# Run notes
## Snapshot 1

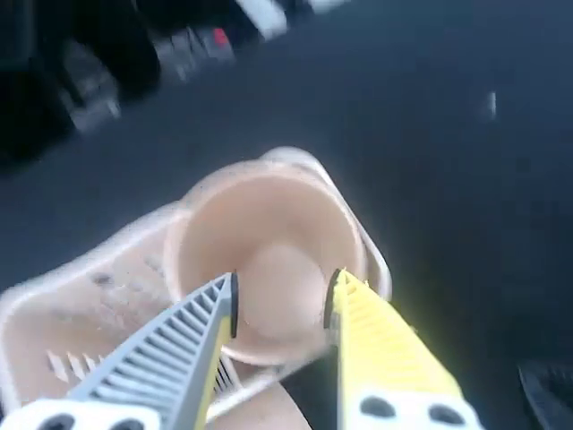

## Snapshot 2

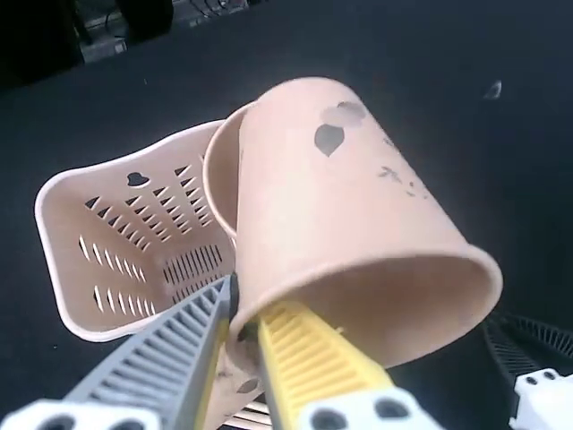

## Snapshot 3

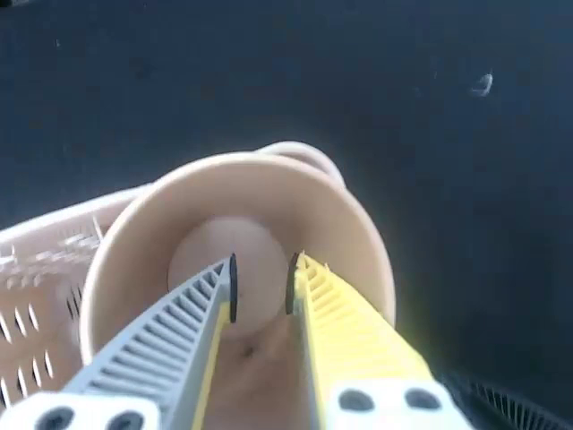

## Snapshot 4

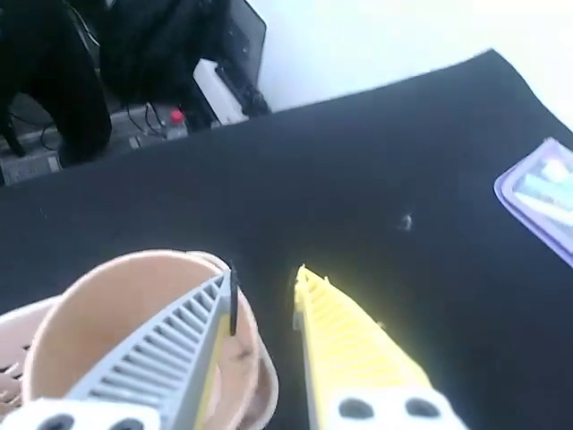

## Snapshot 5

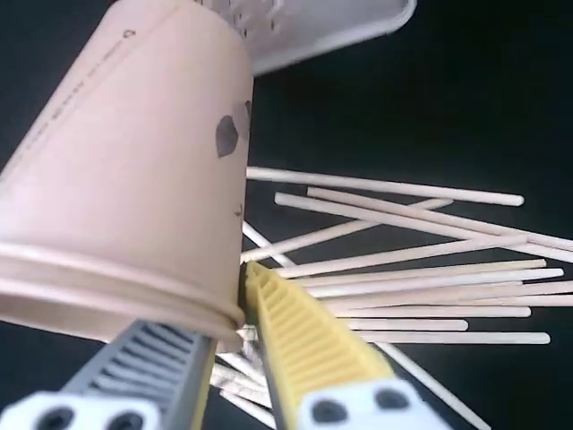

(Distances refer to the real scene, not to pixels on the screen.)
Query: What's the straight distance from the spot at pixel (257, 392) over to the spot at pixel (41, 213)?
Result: 17.7 cm
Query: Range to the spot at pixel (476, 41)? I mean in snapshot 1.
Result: 40.8 cm
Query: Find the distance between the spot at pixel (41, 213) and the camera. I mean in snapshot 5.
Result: 8.7 cm
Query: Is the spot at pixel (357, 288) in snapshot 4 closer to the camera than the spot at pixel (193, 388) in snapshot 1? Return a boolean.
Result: False
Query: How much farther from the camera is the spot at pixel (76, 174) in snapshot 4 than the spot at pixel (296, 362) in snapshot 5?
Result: 28.0 cm
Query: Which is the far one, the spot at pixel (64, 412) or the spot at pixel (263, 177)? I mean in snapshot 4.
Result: The spot at pixel (263, 177)
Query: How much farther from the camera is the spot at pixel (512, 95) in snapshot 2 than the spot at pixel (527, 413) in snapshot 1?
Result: 9.4 cm
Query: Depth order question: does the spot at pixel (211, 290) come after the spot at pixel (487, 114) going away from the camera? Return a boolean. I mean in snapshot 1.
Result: False
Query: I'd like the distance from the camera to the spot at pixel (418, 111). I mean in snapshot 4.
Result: 46.9 cm
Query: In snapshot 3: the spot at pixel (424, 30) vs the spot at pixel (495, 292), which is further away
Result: The spot at pixel (424, 30)
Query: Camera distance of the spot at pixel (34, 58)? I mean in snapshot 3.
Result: 30.6 cm
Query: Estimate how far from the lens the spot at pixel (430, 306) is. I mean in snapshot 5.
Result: 22.4 cm
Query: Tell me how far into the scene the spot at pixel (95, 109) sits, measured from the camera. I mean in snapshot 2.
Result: 36.7 cm
